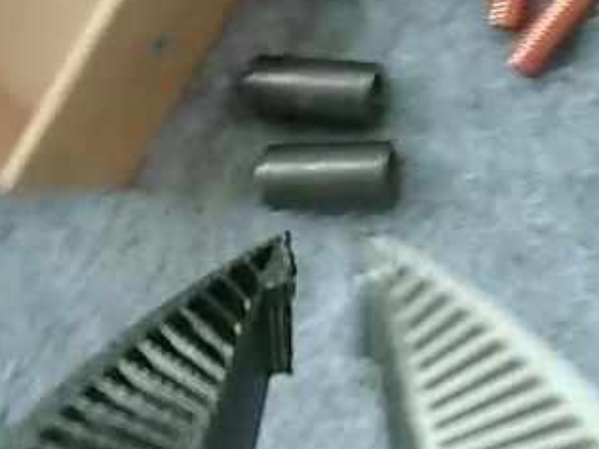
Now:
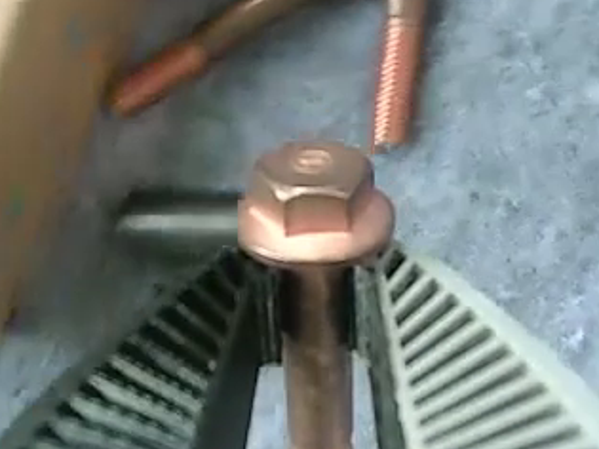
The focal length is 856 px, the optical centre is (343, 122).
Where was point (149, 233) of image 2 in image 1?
[269, 85]
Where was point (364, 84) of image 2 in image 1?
out of view
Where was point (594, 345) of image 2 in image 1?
out of view
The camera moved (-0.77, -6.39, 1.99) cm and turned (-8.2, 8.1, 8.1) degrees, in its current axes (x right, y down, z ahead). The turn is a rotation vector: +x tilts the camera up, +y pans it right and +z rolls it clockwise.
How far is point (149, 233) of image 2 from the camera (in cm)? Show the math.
Match in image 1: (269, 85)
Lens distortion: small
Corrected for the turn = (269, 85) rotated by (8.2, -8.1, -8.1) degrees = (129, -21)
Shift in y = -21 − 233 = -254 px
Pixels from centre = -21 − 122 = -143 px
Depth = (focal length × move down − pixels from centre × move ahead) ÷ shift = (856 × (-6.39) − (-143) × 1.99) ÷ (-254) = (-5469.84 − (-284.57)) ÷ (-254) = -5185.27 ÷ (-254) = 20.4 cm
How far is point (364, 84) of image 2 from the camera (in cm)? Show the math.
Match in image 1: out of view, so can't triangulate
Depth by eye ≈ 20.0 cm
